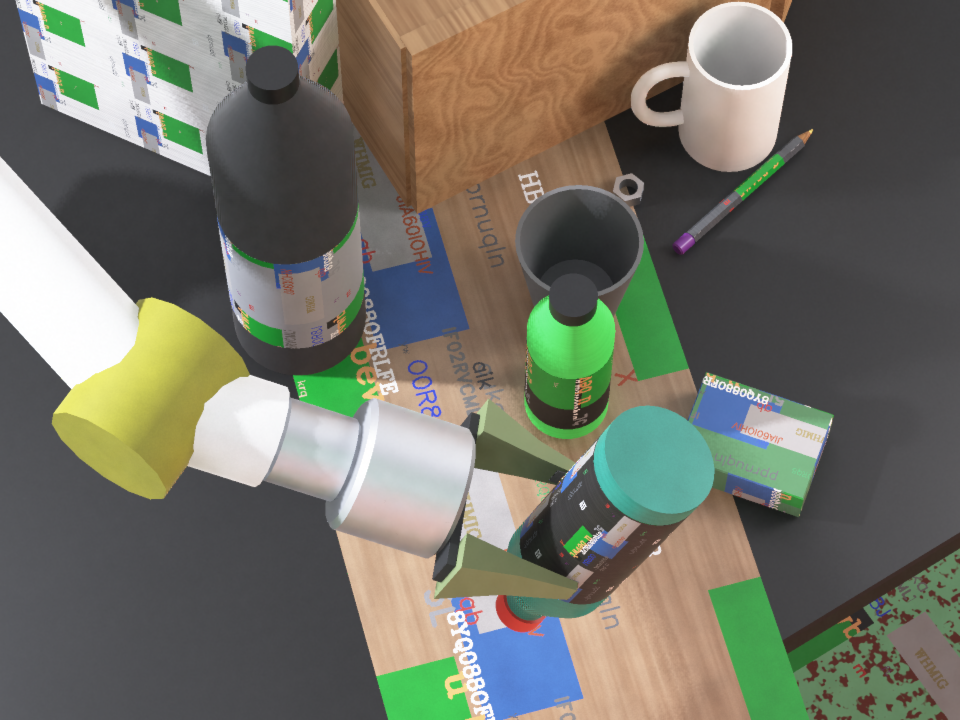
dist the nut at <632, 183> to the spot at pixel <610, 194> (m): 0.09
the bottle at <611, 511> distance from viewpoint (m): 1.60
the spot at pixel <610, 194> camera distance (m): 1.92
distance between the bottle at <611, 511> and the pencil at <740, 193> (m): 0.46
